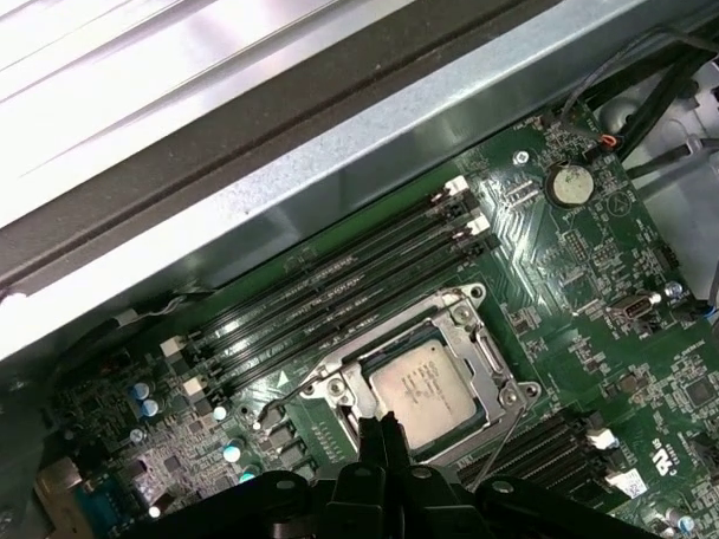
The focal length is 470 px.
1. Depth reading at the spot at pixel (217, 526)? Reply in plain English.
88 mm, roughly.
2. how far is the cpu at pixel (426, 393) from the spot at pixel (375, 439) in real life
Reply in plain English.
Approximately 85 mm.
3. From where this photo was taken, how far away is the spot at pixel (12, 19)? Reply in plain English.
It's roughly 248 mm from the lens.
